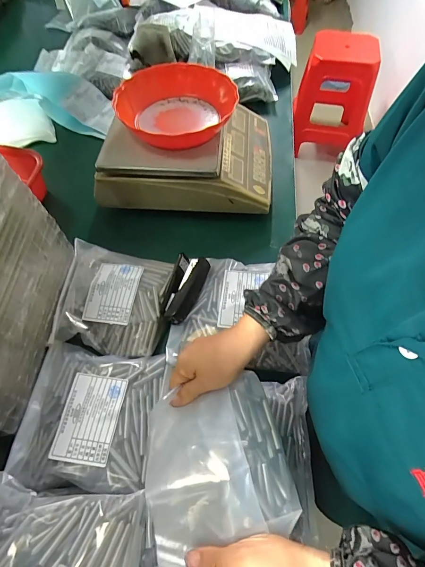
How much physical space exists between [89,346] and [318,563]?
0.36 meters

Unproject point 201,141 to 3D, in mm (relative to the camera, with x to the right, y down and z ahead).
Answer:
(-19, -238, 542)

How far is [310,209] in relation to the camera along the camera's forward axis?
2036 millimetres

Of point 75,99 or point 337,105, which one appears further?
point 337,105

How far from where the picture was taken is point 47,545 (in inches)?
12.15

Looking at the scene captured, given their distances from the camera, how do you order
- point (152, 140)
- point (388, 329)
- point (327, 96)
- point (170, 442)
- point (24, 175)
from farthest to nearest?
point (327, 96)
point (24, 175)
point (152, 140)
point (170, 442)
point (388, 329)

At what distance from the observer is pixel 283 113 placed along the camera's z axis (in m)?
0.81

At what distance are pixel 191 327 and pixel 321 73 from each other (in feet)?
5.40

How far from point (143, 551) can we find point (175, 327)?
256mm

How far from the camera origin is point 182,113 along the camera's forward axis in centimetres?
60.2

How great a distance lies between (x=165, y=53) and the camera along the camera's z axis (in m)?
0.81

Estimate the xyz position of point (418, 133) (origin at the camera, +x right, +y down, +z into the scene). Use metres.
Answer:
(0.126, -0.092, 0.197)

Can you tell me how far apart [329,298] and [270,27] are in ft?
3.38

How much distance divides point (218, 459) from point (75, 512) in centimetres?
16.8

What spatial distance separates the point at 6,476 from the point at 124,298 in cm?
25.2

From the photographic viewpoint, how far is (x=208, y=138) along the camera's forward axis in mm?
543

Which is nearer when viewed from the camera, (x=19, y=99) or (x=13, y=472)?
(x=13, y=472)

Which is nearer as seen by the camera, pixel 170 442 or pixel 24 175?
pixel 170 442

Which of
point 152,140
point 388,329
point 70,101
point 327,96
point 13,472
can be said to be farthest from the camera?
point 327,96

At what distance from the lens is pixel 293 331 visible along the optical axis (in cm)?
33.3

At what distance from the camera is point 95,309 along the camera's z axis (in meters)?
0.47

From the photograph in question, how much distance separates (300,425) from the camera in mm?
397

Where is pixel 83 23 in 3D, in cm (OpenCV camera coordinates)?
(-35.8, -72.2, 89.6)
